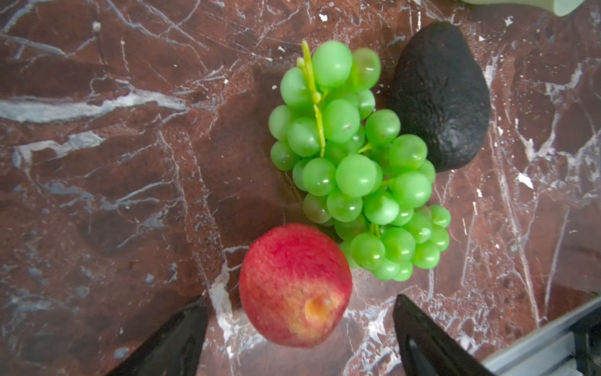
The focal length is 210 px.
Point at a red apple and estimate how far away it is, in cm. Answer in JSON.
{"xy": [295, 273], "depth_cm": 9.3}
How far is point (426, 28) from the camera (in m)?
0.138
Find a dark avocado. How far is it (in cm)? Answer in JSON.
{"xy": [439, 101], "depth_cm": 12.4}
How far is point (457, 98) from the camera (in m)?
0.123
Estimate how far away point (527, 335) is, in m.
0.223
